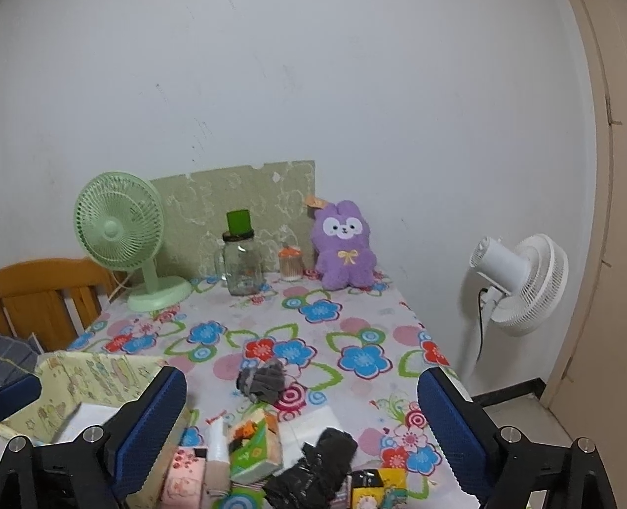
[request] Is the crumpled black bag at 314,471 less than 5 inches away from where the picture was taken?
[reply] no
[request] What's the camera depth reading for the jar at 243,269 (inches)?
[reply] 26.1 inches from the camera.
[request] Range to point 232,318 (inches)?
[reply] That's 22.8 inches.
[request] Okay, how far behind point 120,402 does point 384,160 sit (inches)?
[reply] About 17.6 inches further away.
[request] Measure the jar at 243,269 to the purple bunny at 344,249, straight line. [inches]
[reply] Roughly 9.0 inches in a straight line.
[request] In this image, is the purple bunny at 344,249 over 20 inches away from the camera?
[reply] yes
